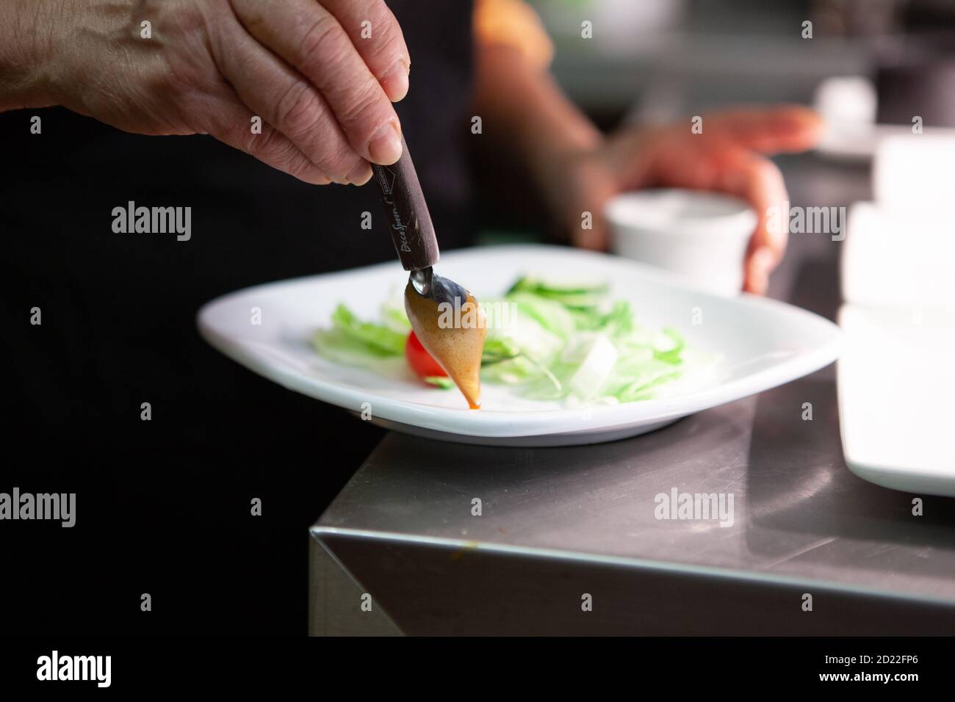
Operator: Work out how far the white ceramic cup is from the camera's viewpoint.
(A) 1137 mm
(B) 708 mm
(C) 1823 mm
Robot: B
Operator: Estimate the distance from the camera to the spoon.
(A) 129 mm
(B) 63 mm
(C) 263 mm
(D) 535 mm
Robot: D
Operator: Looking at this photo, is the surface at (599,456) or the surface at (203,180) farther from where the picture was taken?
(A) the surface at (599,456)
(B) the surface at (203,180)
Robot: B
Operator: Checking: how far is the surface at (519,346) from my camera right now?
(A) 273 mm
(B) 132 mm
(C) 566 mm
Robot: C
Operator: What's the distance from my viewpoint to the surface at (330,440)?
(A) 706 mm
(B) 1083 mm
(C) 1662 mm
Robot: A
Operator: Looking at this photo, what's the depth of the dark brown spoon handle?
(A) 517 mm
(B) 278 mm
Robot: A
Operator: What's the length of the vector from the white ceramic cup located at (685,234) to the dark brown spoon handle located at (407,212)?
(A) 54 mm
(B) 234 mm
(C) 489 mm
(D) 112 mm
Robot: B
